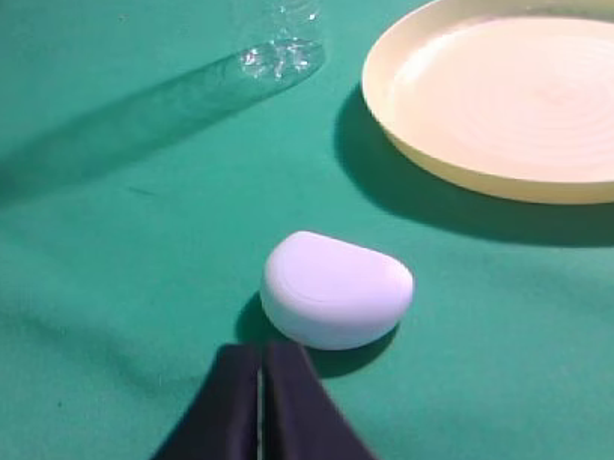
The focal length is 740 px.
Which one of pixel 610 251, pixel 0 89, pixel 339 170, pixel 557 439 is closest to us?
pixel 557 439

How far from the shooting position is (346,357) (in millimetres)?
287

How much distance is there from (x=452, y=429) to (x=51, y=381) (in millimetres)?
163

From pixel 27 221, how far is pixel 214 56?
0.542 feet

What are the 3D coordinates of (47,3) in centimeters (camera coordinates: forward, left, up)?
(57.4, 20.7, 18.1)

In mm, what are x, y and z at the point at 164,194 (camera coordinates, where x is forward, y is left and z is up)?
(380, 74, 18)

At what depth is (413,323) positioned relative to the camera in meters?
0.292

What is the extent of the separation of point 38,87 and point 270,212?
225 millimetres

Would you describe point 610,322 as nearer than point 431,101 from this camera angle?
Yes

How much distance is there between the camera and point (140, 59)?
487 mm

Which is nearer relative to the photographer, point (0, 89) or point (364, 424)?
point (364, 424)

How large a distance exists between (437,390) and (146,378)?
0.114m

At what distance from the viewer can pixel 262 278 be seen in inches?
11.72

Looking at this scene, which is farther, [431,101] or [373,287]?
[431,101]

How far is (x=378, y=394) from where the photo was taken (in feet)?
0.895

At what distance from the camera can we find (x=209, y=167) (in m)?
0.389

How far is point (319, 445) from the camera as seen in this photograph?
8.6 cm

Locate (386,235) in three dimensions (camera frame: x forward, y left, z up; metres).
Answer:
(0.331, -0.035, -0.002)

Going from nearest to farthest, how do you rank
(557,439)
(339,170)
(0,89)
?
(557,439), (339,170), (0,89)

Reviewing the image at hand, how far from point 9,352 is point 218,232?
10.8cm

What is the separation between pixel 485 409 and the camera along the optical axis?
262 millimetres

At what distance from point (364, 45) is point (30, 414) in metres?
0.281

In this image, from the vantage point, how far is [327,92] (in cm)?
41.9
